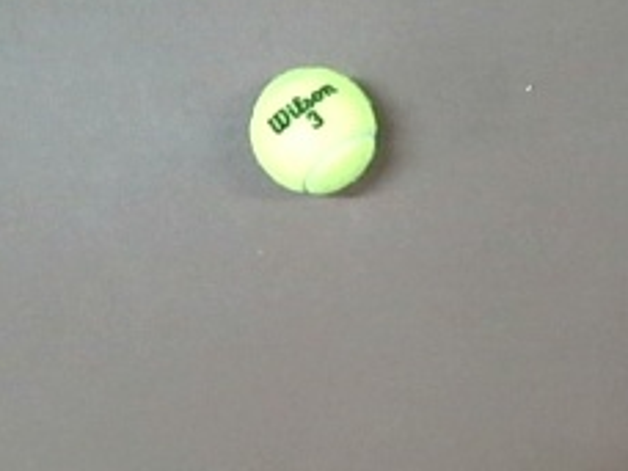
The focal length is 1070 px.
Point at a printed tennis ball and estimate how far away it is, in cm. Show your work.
Position in the image: (312, 128)
Endpoints: (314, 67), (314, 194)
Span in pixels = 194 − 67 = 127 px
Real span ≈ 6.8 cm
Depth = focal length × real span ÷ span in pixels = 1070 × 6.8 ÷ 127 = 57.3 cm
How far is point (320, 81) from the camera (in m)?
0.575
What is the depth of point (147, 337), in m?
0.651
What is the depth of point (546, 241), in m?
0.631
